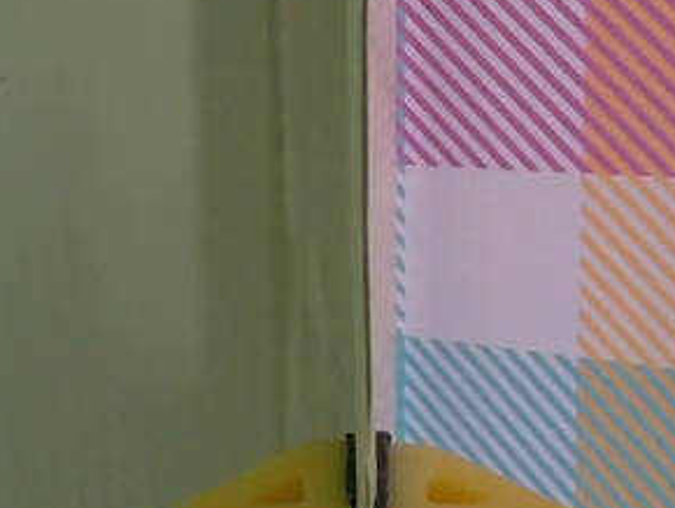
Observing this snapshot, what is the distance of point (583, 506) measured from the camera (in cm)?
45.3

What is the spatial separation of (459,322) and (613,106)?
0.131m

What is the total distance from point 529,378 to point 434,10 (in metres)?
0.184

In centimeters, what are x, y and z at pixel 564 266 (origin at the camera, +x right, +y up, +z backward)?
(10.7, -0.6, -43.1)

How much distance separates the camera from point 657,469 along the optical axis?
0.433m

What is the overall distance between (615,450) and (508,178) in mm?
138

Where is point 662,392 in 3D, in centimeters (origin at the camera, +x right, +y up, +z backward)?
(14.9, -6.3, -42.4)

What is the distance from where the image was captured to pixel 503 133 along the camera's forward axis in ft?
1.411

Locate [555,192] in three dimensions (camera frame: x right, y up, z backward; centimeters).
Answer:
(10.2, 2.9, -42.6)

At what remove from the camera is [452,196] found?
17.62 inches

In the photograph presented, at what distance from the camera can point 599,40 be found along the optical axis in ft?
1.317

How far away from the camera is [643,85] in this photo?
15.66 inches

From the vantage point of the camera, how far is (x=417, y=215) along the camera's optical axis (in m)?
0.458

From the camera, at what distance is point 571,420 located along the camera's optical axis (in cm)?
44.6

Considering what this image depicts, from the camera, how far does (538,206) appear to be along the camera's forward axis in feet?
1.412
